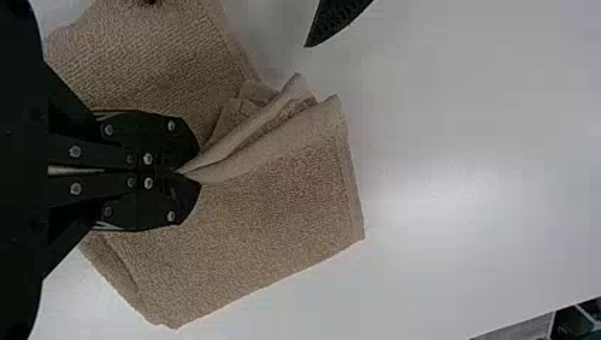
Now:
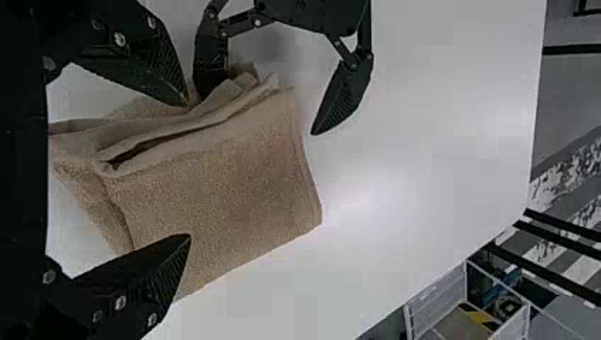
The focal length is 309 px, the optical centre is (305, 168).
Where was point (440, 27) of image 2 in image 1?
out of view
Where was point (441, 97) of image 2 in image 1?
[583, 50]
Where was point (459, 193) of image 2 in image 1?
[577, 214]
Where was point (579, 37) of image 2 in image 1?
out of view
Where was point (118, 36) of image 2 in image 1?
moved
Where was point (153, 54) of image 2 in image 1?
moved
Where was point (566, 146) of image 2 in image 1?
out of view
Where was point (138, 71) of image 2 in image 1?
moved
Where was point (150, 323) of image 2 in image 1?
on the gripper
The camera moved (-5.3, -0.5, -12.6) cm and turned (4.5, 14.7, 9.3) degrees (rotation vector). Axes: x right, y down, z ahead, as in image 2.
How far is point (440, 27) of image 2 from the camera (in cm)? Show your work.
In image 1: out of view, so can't triangulate
Estimated depth ≈ 40.8 cm
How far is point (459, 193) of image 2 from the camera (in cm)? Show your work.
In image 1: (577, 214)
Lens distortion: small
Corrected for the turn = (577, 214) rotated by (-4.5, -14.7, -9.3) degrees = (467, 197)
Parallax in x = 467 - 459 = 8 px, too small to triangulate
Estimated depth ≈ 53.2 cm
